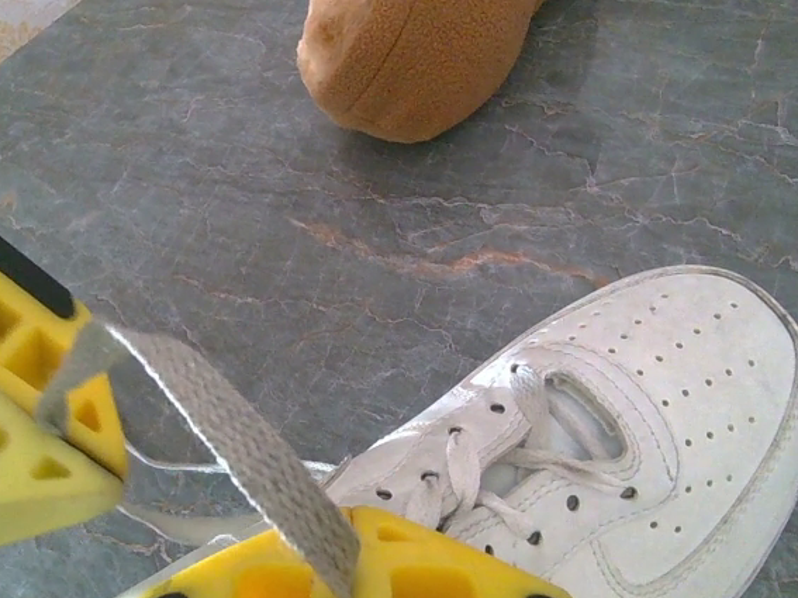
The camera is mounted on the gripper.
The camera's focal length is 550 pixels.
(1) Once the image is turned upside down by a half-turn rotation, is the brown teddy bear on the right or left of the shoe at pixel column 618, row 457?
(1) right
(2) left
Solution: (1) right
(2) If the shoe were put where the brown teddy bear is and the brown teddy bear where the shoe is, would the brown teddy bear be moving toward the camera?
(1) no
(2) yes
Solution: (2) yes
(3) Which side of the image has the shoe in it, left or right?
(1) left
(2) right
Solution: (2) right
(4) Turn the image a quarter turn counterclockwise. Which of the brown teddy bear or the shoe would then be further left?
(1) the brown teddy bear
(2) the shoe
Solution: (1) the brown teddy bear
